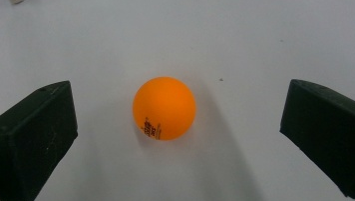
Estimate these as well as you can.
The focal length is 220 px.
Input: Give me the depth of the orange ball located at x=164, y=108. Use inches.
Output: 4.8
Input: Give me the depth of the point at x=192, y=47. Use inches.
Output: 6.9
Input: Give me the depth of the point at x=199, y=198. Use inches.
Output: 5.7
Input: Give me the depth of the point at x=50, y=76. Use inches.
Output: 6.5
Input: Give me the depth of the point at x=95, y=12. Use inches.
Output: 7.2
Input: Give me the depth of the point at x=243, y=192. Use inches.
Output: 5.7
